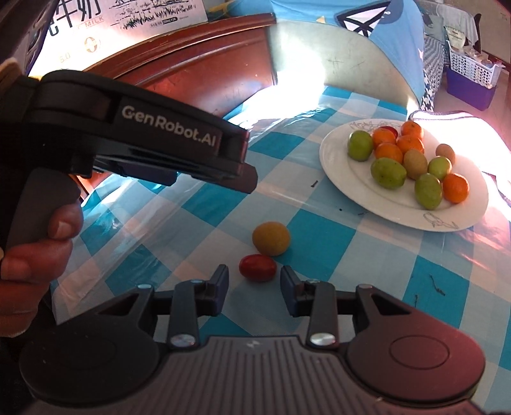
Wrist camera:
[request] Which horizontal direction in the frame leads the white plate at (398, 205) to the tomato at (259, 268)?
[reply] left
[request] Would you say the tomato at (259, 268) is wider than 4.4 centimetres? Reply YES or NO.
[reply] NO
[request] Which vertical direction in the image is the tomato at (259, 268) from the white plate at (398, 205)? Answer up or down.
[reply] down
